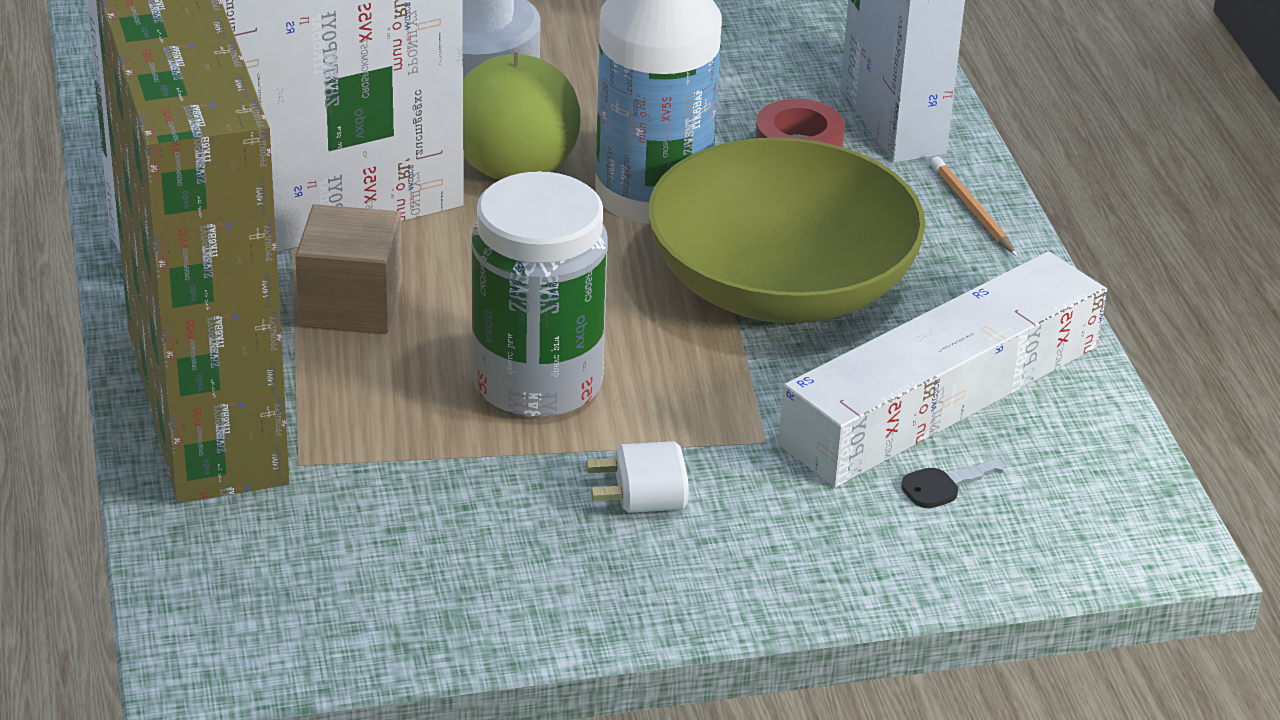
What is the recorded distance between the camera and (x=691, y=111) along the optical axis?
5.222 ft

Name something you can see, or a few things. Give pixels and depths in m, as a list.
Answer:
- pencil [972, 204]: 1.648 m
- bowl [786, 228]: 1.624 m

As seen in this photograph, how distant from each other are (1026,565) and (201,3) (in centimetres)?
49.2

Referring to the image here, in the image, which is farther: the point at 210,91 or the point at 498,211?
the point at 498,211

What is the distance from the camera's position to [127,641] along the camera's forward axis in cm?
134.5

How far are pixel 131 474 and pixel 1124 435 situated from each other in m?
0.516

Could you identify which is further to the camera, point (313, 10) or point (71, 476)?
point (71, 476)

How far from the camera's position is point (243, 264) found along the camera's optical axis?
134.9cm

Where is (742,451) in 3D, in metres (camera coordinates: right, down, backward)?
(0.053, 0.047, -1.472)

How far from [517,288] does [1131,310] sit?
5.179ft

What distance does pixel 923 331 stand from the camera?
4.892 ft

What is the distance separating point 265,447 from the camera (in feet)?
4.656

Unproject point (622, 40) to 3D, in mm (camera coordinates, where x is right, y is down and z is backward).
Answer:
(-10, -176, -1566)

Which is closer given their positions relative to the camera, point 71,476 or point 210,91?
point 210,91

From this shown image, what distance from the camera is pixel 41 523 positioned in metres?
2.589

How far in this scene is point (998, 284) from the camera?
152.7 cm

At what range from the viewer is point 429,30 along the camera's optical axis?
1.558 meters

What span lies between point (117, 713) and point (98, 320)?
927 millimetres
